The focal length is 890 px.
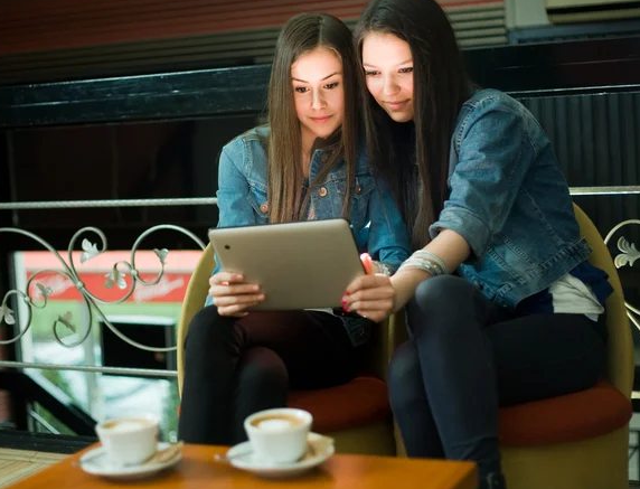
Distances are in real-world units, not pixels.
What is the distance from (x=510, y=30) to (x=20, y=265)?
142 inches

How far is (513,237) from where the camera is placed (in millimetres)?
1608

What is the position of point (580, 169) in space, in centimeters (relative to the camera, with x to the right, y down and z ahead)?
(131, -38, 445)

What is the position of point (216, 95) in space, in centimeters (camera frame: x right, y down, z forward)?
(-38, -55, 325)

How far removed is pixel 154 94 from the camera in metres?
3.37

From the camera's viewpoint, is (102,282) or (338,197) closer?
(338,197)

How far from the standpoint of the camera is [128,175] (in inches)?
224

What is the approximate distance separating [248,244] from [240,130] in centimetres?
398

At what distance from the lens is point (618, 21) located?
4.18m

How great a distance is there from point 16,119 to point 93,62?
1.66 metres

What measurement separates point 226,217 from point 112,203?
3.09ft

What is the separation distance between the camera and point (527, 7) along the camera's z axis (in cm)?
427

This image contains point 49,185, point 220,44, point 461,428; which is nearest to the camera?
point 461,428

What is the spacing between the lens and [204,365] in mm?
1495

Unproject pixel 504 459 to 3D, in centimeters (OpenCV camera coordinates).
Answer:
(30, 35, 143)

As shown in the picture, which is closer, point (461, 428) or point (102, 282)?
point (461, 428)

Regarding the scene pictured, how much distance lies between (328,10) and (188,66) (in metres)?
0.93

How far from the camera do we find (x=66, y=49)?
206 inches

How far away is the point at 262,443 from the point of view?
1.07 m

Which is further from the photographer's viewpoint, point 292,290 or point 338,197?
point 338,197

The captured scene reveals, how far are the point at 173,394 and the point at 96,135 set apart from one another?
175 cm

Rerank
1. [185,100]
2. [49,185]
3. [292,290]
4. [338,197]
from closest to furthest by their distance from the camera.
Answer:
[292,290]
[338,197]
[185,100]
[49,185]

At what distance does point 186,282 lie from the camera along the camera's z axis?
5.66 m
